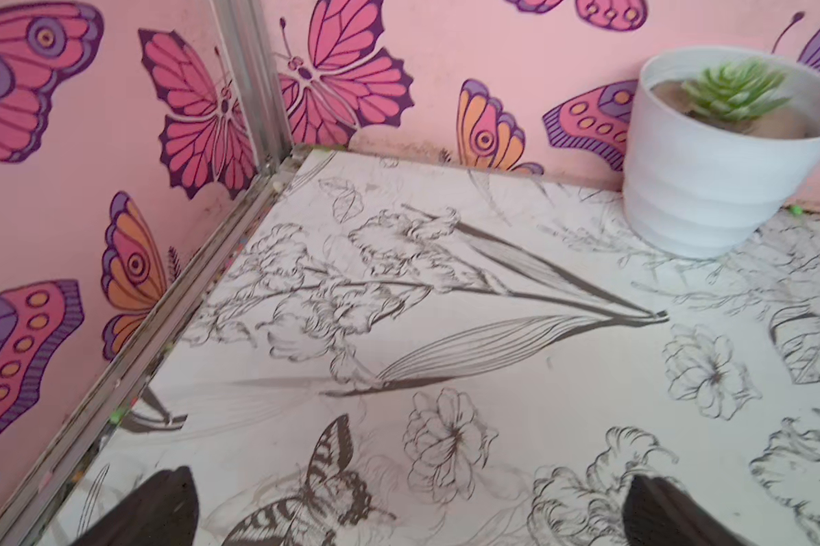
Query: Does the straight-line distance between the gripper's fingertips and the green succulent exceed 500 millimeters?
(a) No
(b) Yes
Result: a
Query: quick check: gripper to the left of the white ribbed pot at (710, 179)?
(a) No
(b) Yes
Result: b
